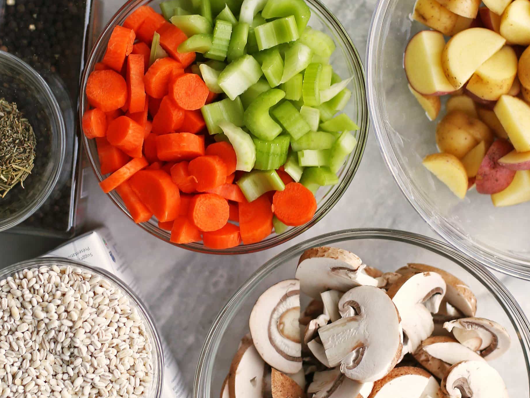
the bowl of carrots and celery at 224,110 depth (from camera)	0.395 m
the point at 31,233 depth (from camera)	0.422 m
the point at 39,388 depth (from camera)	0.393 m
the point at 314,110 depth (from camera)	0.395 m
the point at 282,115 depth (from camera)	0.391 m
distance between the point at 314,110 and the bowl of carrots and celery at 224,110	0.044 m
